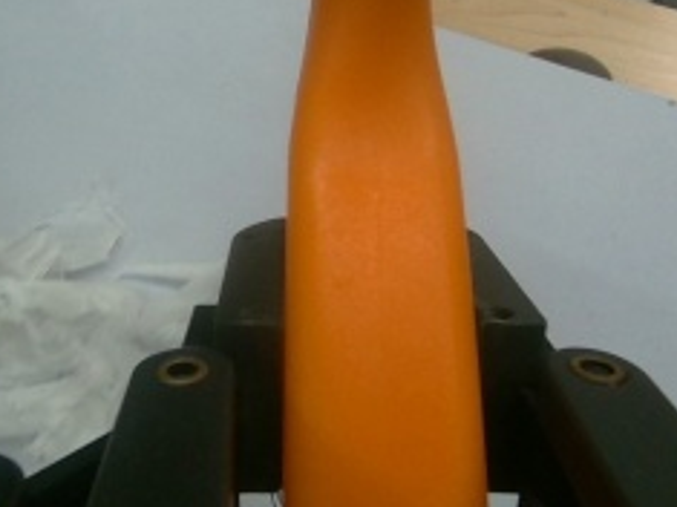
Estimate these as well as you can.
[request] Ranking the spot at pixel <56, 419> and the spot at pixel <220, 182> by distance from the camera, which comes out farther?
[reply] spot at pixel <220, 182>
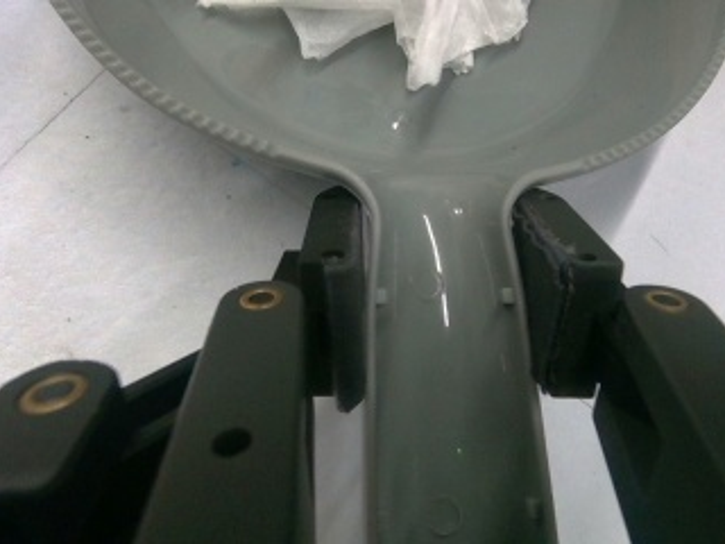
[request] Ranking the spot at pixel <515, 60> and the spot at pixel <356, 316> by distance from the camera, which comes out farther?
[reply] spot at pixel <515, 60>
